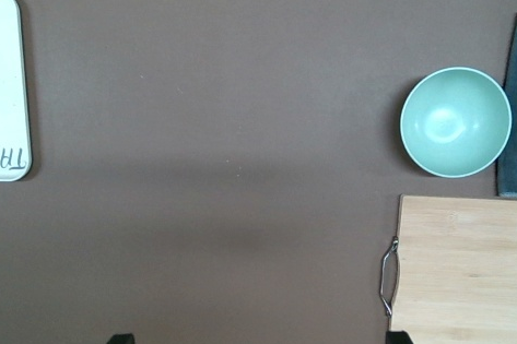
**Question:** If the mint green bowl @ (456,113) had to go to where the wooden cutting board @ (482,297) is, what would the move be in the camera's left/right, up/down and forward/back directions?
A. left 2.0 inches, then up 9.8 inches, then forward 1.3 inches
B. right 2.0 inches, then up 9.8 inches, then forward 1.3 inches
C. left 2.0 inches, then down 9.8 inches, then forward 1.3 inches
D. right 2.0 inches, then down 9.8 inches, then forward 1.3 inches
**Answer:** D

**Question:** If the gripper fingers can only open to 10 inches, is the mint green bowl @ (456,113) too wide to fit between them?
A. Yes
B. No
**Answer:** B

